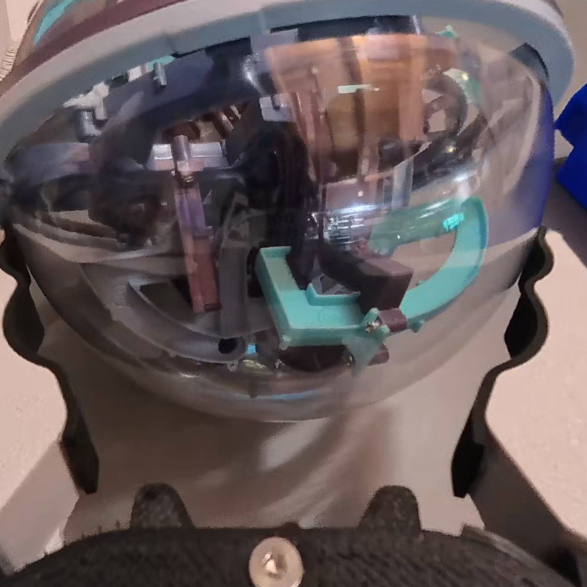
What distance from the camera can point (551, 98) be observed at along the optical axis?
10.9cm

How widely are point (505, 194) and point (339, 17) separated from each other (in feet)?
0.18

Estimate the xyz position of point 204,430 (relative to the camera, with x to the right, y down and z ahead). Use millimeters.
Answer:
(-35, 51, 182)

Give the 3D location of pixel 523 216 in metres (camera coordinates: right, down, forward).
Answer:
(0.054, -0.019, 0.110)

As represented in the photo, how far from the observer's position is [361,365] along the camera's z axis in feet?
0.39

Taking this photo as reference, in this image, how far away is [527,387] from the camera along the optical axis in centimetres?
7.8

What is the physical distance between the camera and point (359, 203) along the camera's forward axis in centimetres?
9.6

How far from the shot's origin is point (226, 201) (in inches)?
3.71

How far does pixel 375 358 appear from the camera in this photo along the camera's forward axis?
117 millimetres

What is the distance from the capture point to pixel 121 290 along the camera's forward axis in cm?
10.6

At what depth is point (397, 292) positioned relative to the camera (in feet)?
0.35

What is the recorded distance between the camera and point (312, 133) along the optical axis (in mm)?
87

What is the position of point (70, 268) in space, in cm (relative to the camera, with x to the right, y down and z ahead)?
(-5.2, -0.6, 10.5)
